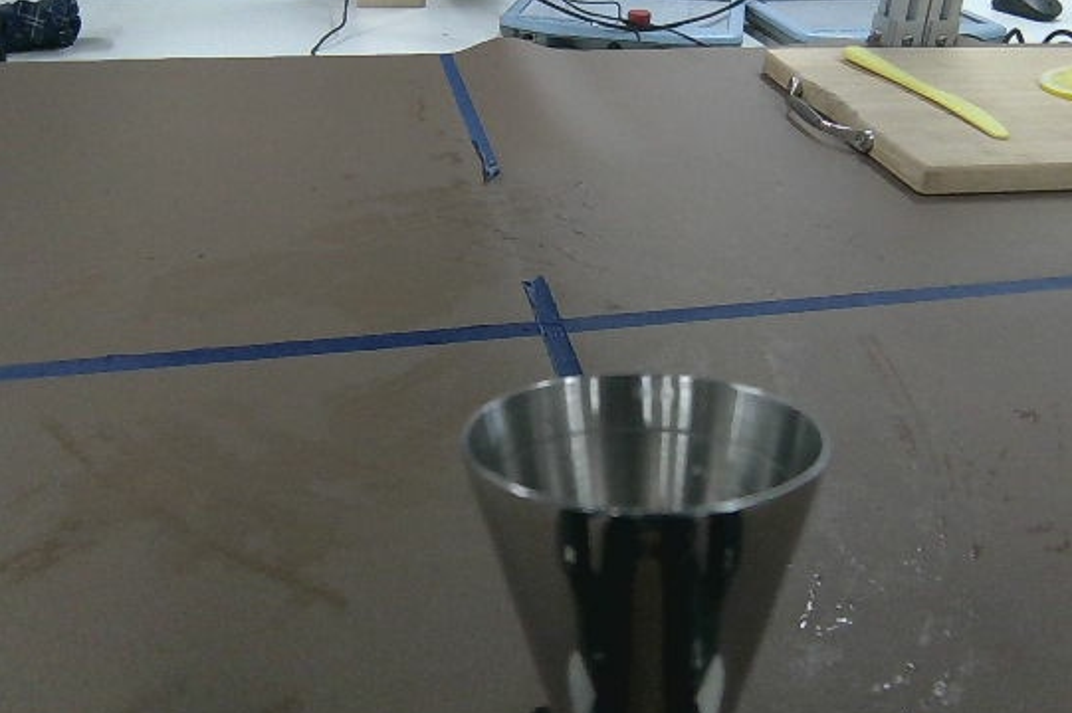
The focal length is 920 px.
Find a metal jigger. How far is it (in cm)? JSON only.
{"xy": [639, 541], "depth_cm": 16.9}
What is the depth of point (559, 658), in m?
0.19
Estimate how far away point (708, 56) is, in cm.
74.4
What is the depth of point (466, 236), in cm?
44.8
